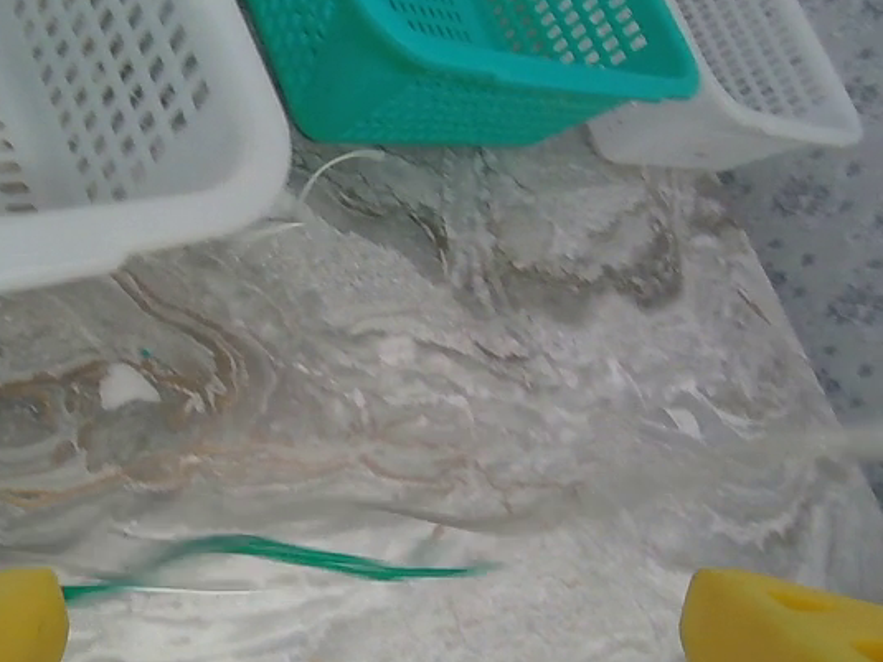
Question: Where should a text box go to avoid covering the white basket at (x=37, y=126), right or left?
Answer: right

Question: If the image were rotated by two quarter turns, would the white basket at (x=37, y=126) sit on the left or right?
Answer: right

